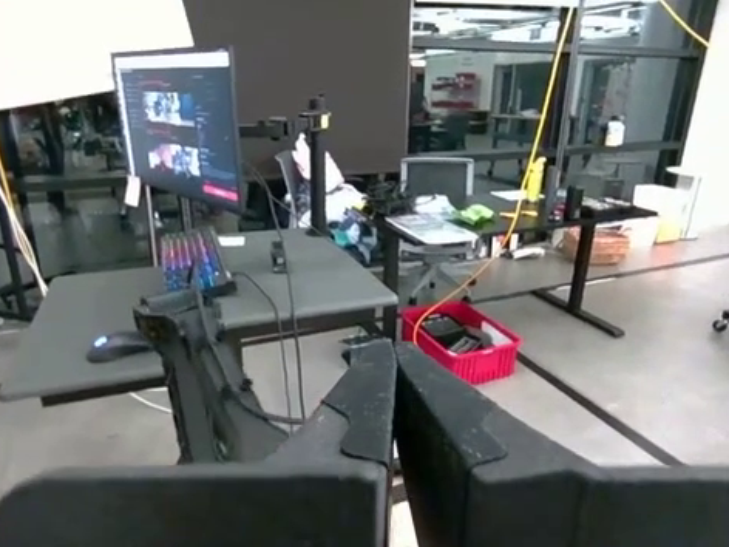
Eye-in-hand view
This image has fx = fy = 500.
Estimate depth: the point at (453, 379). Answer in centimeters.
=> 8.5 cm
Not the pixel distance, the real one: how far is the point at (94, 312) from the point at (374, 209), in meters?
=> 1.790 m
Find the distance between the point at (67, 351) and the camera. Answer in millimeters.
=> 987 mm
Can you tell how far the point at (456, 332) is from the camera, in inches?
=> 107.9 in
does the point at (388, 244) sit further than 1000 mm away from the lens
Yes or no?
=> yes
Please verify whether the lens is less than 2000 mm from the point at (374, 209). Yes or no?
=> no
